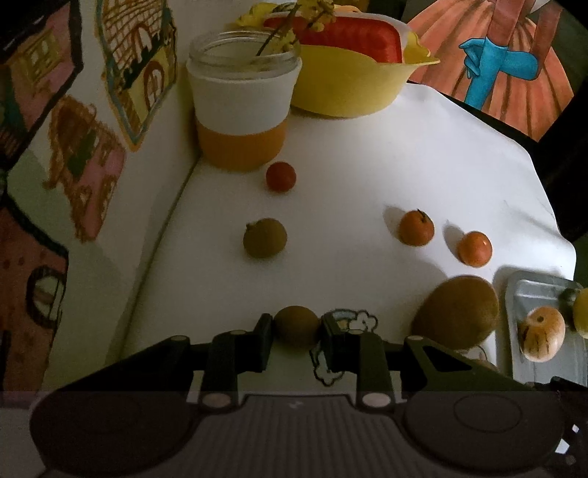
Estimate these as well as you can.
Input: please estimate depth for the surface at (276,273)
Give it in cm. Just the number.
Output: 18.8
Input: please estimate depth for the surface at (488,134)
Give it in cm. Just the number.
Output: 33.5
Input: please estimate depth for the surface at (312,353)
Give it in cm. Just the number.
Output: 16.6
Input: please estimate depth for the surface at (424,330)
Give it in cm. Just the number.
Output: 15.0
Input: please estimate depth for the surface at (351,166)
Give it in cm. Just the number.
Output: 24.4
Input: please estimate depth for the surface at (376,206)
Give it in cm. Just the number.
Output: 22.6
